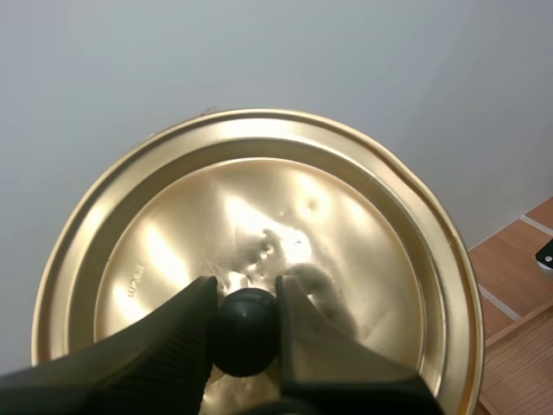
| camera-to-spot at column 58, row 326 distance | 13 cm |
| camera-to-spot at column 461, row 378 distance | 12 cm |
| camera-to-spot at column 377, row 63 distance | 38 cm |
| camera-to-spot at column 254, row 219 distance | 14 cm |
| camera-to-spot at column 322, row 65 distance | 36 cm |
| camera-to-spot at column 455, row 355 distance | 12 cm |
